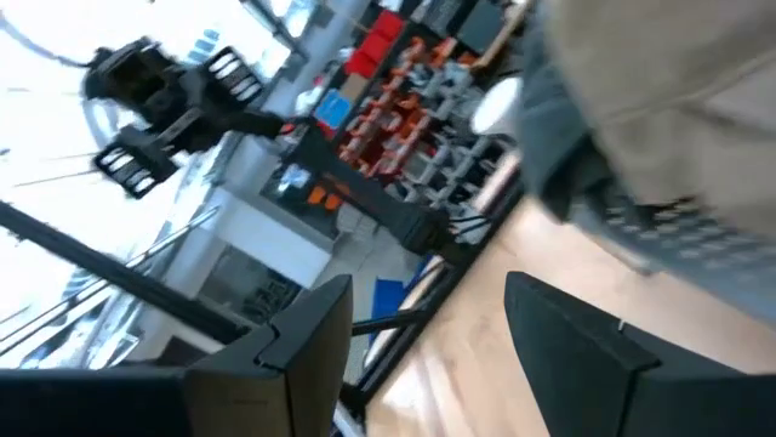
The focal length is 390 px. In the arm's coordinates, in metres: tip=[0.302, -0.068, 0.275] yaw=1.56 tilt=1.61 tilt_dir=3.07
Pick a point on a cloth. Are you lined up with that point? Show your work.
Cloth: pixel (667, 61)
Where the gripper would land if lowered vertically: below the image
Error right in the image ≈ 0.104 m
Error up in the image ≈ 0.050 m
Image right, in the arm's axes = (cos(yaw), sin(yaw)) = (cos(1.56), sin(1.56)) = (0.011, 1.000)
Image up, in the arm's axes = (-sin(yaw), cos(yaw)) = (-1.000, 0.011)
Move = error right × image right + error up × image up = 0.104 × (0.011, 1.000) + 0.050 × (-1.000, 0.011) = (-0.049, 0.105) m
Goal = tip + move = (0.302, -0.068) + (-0.049, 0.105) = (0.253, 0.037) m
Length of the move = √((-0.049)² + 0.105²) = 0.116 m
Lined up (within 0.02 m)? 0.116 ≥ 0.02, so no
